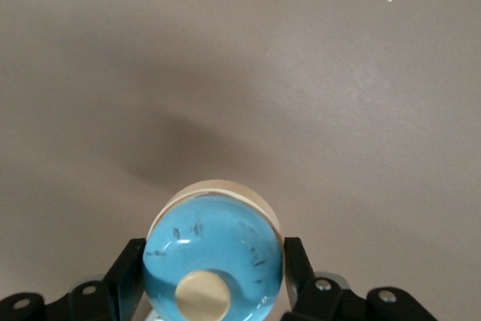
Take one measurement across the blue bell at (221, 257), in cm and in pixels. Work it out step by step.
Real size ~ 5.7 cm
Endpoints: (143, 257), (284, 257)
Size in the image = 284 - 143 = 141 px
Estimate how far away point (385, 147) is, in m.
0.285
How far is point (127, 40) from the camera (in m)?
0.283
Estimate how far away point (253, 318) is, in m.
0.124
